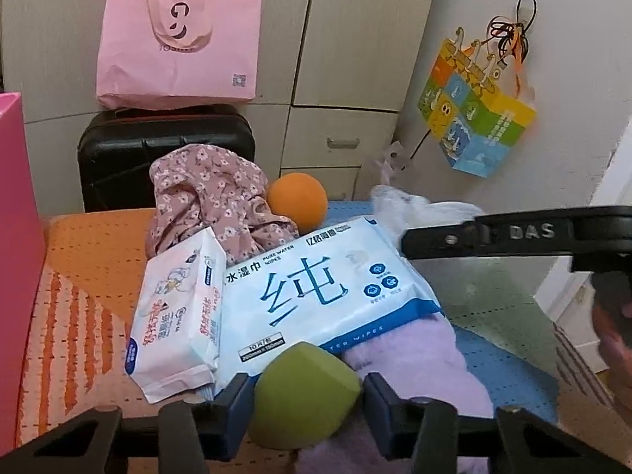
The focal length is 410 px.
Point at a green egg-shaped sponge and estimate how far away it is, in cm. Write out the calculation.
Position in the image: (307, 390)
Edge pixels: (260, 376), (338, 428)
Apparent span = sqrt((338 - 260)^2 + (428 - 376)^2) = 94 px
True span ≈ 3.7 cm
Depth = focal length * true span / apparent span = 410 * 3.7 / 94 = 16.1 cm
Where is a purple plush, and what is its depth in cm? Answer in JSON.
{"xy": [419, 358], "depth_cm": 18.3}
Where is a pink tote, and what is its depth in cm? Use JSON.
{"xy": [177, 44], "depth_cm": 64.7}
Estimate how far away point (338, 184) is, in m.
1.199
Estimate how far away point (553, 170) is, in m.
0.648
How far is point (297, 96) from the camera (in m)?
0.950
